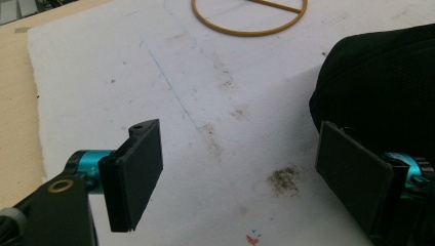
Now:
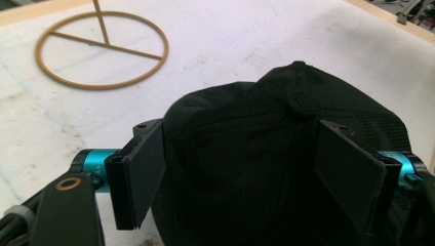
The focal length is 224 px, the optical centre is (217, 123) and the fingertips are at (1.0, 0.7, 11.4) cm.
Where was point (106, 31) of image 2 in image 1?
out of view
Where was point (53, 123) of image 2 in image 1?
[207, 59]
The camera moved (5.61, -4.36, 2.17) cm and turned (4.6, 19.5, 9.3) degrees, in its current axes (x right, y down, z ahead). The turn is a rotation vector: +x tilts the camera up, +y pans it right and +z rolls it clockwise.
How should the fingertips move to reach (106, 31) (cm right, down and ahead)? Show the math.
Match in image 1: out of view, so can't triangulate
Estimated depth ≈ 28.6 cm
Right of the camera ≈ -14.4 cm
Down from the camera ≈ -11.9 cm
From the fingertips = (right, down, depth) - fingertips = (-14.4, -11.9, 28.6) - (1.0, 0.7, 11.4) = (-15.4, -12.6, 17.2) cm
Would the fingertips close on that exact spot? no
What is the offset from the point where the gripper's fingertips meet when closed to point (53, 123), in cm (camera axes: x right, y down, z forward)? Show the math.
Match in image 1: (207, 59)
Lens distortion: small
With the camera's turn undone = (207, 59) rotated by (-4.6, -19.5, -9.3) degrees = (118, 83)
Shift in x = 118 - 53 = 65 px
Pixels from centre = 118 - 217 = -99 px
Depth = (focal length · move right - pixels from centre · move ahead) / shift = (224 · 5.61 - (-99) · 2.17) / 65 = (1256.64 - (-214.83)) / 65 = 1471.47 / 65 = 22.6 cm
Right of the camera ≈ -16.8 cm
Down from the camera ≈ 0.0 cm
From the fingertips = (right, down, depth) - fingertips = (-16.8, 0.0, 22.6) - (1.0, 0.7, 11.4) = (-17.8, -0.7, 11.2) cm
Would the fingertips close on that exact spot? no
